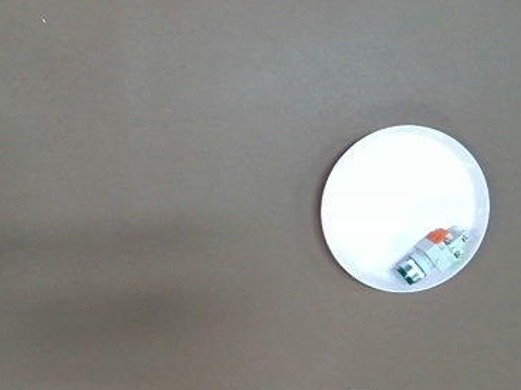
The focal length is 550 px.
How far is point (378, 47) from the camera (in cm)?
59.6
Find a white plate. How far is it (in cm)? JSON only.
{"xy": [406, 182], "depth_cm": 60.8}
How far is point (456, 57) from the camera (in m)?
0.596
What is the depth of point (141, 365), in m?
0.641
